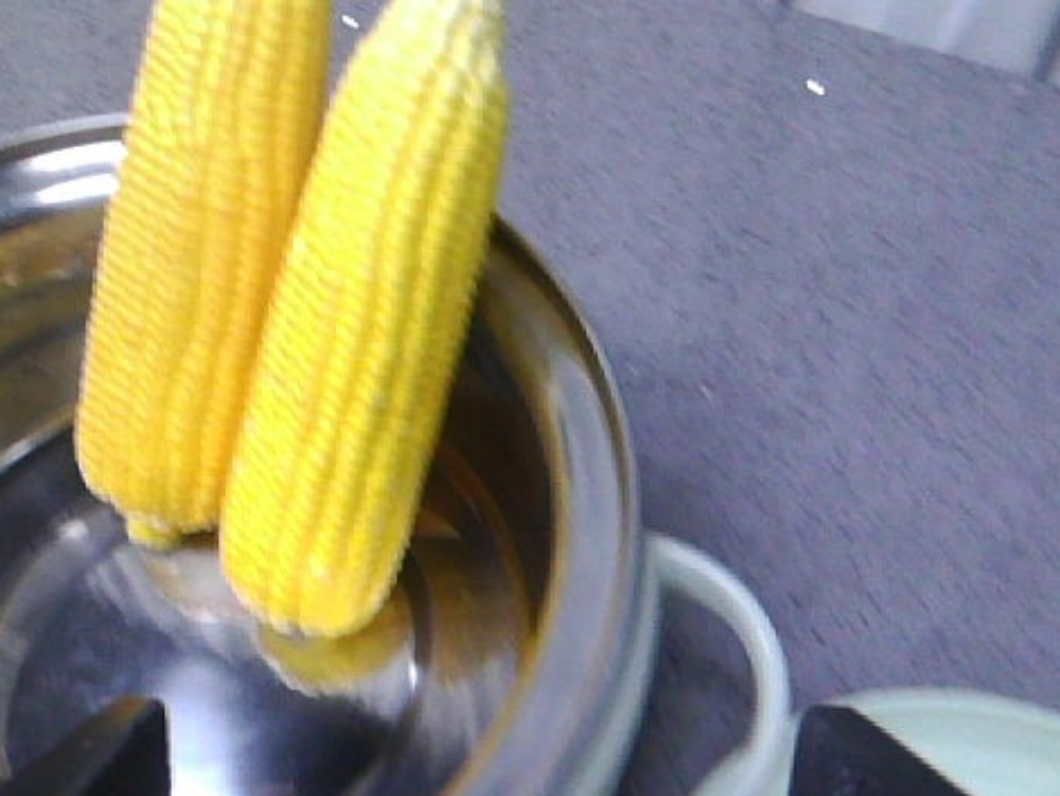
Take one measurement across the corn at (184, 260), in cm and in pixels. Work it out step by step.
Physical size ≈ 4.3 cm
Endpoints: (103, 242), (270, 279)
Size in the image = √((270 - 103)² + (279 - 242)²) = 171 px
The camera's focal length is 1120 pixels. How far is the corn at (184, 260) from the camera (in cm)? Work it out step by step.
Distance from the camera = focal length × physical size / size in the image = 1120 × 4.3 / 171 = 28.2 cm
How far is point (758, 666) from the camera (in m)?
0.24
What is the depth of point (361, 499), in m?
0.28
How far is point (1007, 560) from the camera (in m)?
0.39
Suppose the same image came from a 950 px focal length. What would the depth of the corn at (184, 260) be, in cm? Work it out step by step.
Distance from the camera = focal length × physical size / size in the image = 950 × 4.3 / 171 = 23.9 cm
